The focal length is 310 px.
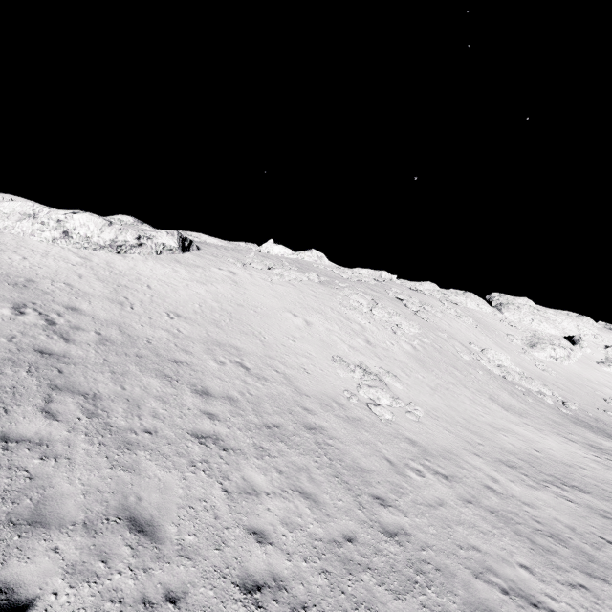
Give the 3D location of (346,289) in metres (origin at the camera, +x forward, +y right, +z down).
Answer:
(30.56, 4.06, -1.67)

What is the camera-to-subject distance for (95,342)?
11422 millimetres

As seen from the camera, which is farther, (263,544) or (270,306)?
(270,306)

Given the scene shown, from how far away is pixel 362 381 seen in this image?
651 inches

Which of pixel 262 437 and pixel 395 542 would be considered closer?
pixel 395 542

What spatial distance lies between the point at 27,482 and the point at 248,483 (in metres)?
4.55

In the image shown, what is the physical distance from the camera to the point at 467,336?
3562 centimetres

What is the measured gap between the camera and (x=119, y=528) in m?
5.70

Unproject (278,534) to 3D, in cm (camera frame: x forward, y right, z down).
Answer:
(690, -61, 514)

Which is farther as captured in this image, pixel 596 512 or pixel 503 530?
pixel 596 512

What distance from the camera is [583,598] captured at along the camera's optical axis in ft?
26.1

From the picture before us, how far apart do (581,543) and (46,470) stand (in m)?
15.6

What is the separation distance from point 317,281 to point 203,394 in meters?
21.5

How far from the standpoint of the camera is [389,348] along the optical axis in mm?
22547

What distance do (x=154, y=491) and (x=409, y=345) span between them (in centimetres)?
2110

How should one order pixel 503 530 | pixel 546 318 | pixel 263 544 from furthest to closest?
pixel 546 318
pixel 503 530
pixel 263 544

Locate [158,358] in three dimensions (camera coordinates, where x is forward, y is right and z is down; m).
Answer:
(12.05, -5.82, 2.05)

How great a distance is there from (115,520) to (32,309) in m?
10.3

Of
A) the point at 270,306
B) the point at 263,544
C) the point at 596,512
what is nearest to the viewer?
the point at 263,544

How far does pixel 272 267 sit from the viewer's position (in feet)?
102

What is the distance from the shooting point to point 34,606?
14.0ft

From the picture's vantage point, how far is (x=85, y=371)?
9.76 meters

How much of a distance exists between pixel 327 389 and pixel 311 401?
173cm
